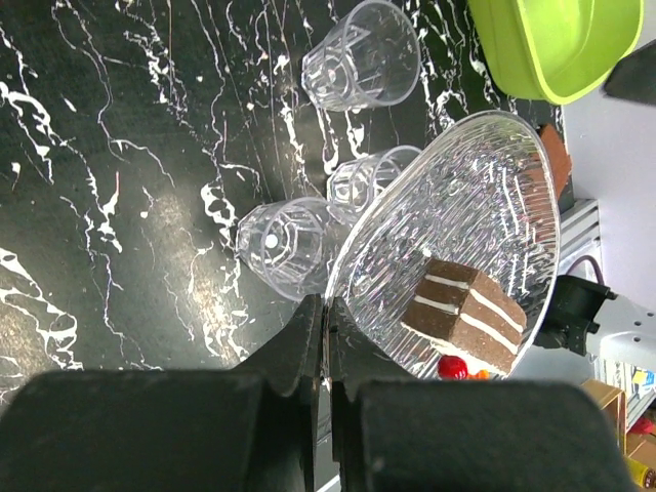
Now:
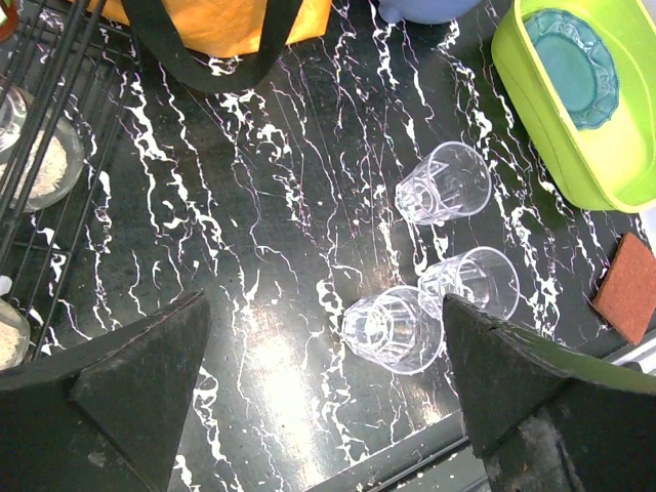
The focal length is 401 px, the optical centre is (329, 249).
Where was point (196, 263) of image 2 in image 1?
[16, 167]
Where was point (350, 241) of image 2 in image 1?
[242, 132]
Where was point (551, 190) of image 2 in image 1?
[482, 71]
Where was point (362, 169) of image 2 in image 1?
[257, 31]
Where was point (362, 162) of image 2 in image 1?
[257, 20]
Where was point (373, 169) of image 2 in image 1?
[273, 32]
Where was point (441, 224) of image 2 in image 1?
[357, 112]
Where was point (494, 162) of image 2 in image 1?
[424, 31]
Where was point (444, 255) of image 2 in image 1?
[358, 149]
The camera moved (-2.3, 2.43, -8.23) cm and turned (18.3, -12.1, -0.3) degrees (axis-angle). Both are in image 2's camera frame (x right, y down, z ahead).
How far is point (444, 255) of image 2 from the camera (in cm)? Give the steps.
Same point in image 1: (358, 149)
Lens distortion: small
Without the rotation = (358, 149) rotated by (-18.3, 12.1, 0.3) degrees = (445, 279)
Disparity in y = 279 - 255 = 24 px
Pixels from centre = 279 - 249 = 30 px
Depth = (focal length * move down - pixels from centre * move ahead) / disparity = (401 * 2.43 - 30 * (-8.23)) / 24 = (974.43 - (-246.9)) / 24 = 1221.33 / 24 = 50.9 cm
